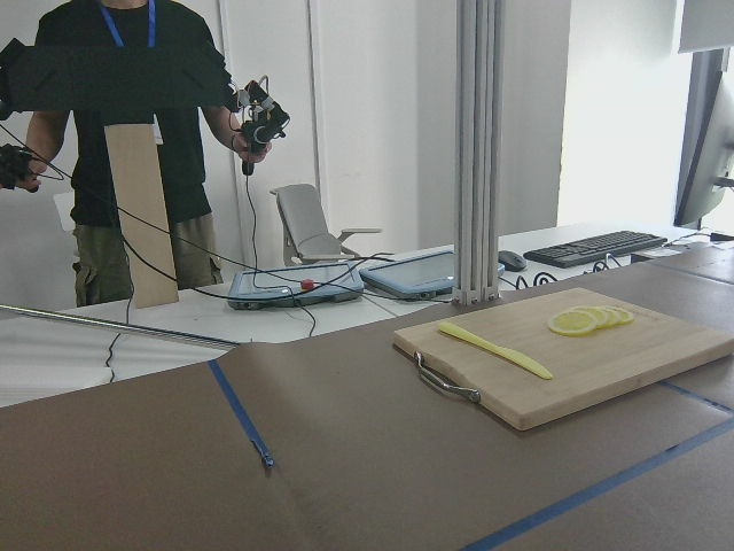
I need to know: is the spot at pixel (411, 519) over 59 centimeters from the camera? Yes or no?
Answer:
No
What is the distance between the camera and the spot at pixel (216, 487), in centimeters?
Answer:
42.7 centimeters
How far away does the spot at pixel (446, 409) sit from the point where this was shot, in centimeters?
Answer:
52.5 centimeters
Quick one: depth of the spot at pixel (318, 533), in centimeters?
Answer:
37.5 centimeters
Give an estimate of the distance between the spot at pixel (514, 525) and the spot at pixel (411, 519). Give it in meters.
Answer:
0.072 meters
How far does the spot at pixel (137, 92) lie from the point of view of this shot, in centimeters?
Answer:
109.0 centimeters
